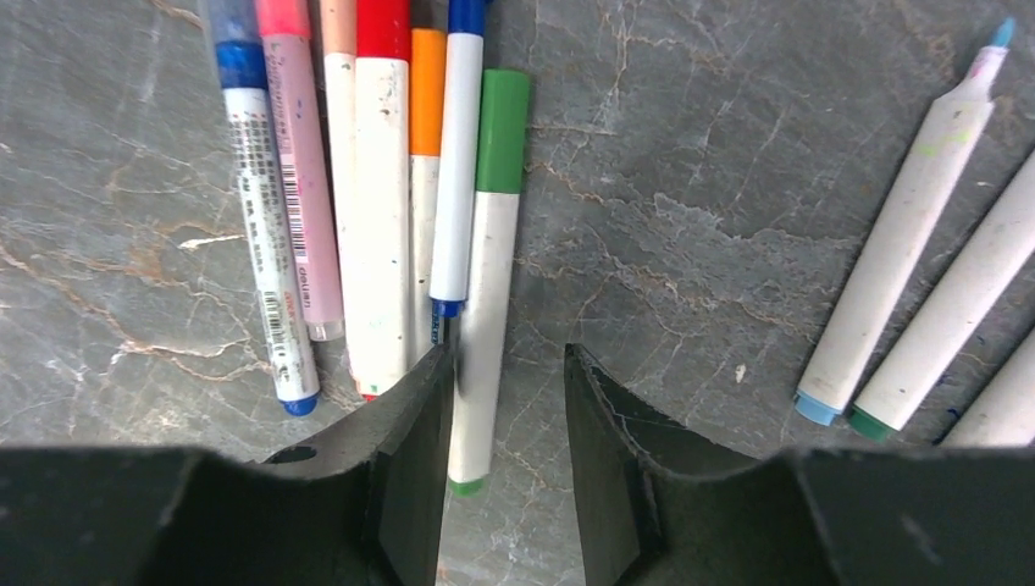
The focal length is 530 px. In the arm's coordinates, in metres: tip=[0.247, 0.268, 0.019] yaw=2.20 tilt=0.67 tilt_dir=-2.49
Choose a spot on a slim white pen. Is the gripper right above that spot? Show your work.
Slim white pen: at (961, 110)
Spot straight below the gripper: (509, 348)
Error right in the picture ~ 0.112 m
Error up in the picture ~ 0.066 m
Picture right, in the arm's axes = (cos(yaw), sin(yaw)) = (cos(2.20), sin(2.20)) = (-0.589, 0.808)
Picture up, in the arm's axes = (-sin(yaw), cos(yaw)) = (-0.808, -0.589)
Move = error right * picture right + error up * picture up = 0.112 * (-0.589, 0.808) + 0.066 * (-0.808, -0.589) = (-0.119, 0.052) m
Goal = tip + move = (0.247, 0.268) + (-0.119, 0.052) = (0.128, 0.320) m
Distance to move = sqrt((-0.119)**2 + 0.052**2) = 0.130 m
Lined up (within 0.02 m)? 0.130 >= 0.02, so no
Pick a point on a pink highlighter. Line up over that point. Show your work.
Pink highlighter: at (286, 31)
Spot straight below the gripper: (509, 348)
Error right in the picture ~ -0.056 m
Error up in the picture ~ 0.084 m
Picture right, in the arm's axes = (cos(yaw), sin(yaw)) = (cos(2.20), sin(2.20)) = (-0.589, 0.808)
Picture up, in the arm's axes = (-sin(yaw), cos(yaw)) = (-0.808, -0.589)
Move = error right * picture right + error up * picture up = -0.056 * (-0.589, 0.808) + 0.084 * (-0.808, -0.589) = (-0.035, -0.095) m
Goal = tip + move = (0.247, 0.268) + (-0.035, -0.095) = (0.212, 0.173) m
Distance to move = sqrt((-0.035)**2 + (-0.095)**2) = 0.101 m
Lined up already (within 0.02 m)? 0.101 >= 0.02, so no
